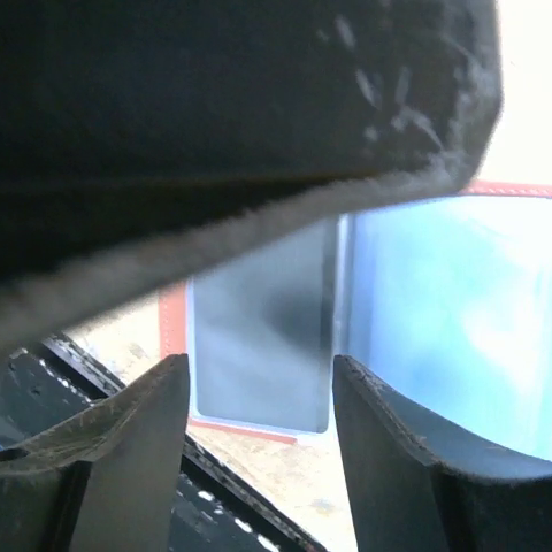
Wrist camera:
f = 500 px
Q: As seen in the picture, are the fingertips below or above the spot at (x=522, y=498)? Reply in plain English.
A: In the picture, the fingertips are above the spot at (x=522, y=498).
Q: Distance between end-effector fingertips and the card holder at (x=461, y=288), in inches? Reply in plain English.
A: Approximately 2.9 inches.
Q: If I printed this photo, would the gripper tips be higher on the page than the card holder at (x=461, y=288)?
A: No.
